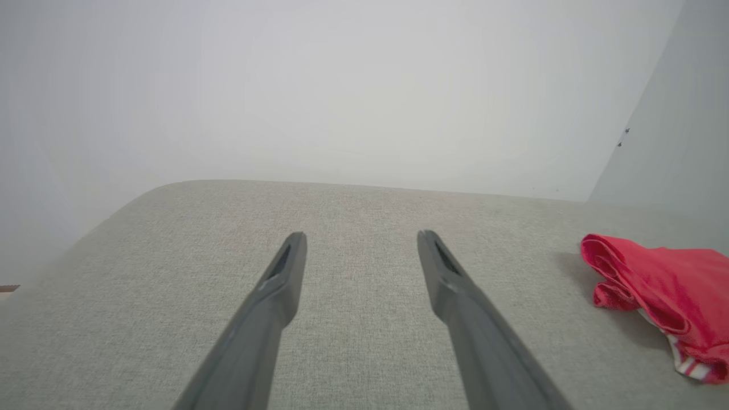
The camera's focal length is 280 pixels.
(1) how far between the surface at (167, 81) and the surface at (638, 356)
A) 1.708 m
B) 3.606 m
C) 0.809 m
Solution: C)
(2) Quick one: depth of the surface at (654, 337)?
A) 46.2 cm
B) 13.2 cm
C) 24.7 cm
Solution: C)
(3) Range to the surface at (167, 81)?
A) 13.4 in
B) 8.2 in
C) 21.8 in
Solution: C)
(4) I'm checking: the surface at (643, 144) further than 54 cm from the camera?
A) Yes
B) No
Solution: A)
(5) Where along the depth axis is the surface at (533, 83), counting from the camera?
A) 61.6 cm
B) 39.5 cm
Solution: A)
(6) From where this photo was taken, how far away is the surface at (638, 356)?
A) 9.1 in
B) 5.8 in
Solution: A)
